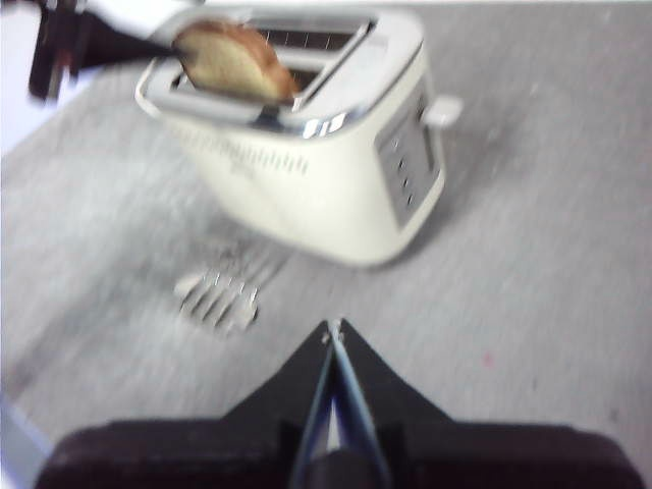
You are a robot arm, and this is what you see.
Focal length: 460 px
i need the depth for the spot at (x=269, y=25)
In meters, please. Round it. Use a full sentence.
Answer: From where the picture was taken, the spot at (x=269, y=25) is about 0.43 m away.
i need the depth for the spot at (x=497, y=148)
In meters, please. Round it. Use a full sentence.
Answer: From where the picture was taken, the spot at (x=497, y=148) is about 0.50 m away.
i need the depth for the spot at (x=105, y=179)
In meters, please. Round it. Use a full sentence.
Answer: From where the picture was taken, the spot at (x=105, y=179) is about 0.70 m away.
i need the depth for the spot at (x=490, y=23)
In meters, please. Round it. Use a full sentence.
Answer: From where the picture was taken, the spot at (x=490, y=23) is about 0.66 m away.
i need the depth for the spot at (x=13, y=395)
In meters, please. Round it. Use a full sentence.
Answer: From where the picture was taken, the spot at (x=13, y=395) is about 0.48 m away.
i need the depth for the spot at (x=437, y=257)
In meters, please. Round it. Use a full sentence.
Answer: From where the picture was taken, the spot at (x=437, y=257) is about 0.44 m away.
